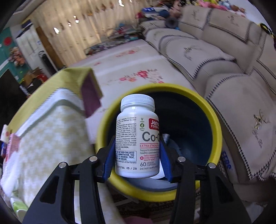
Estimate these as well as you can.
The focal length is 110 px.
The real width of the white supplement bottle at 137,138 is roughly 1.7 inches.
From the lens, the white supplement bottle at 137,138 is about 3.5 inches away.
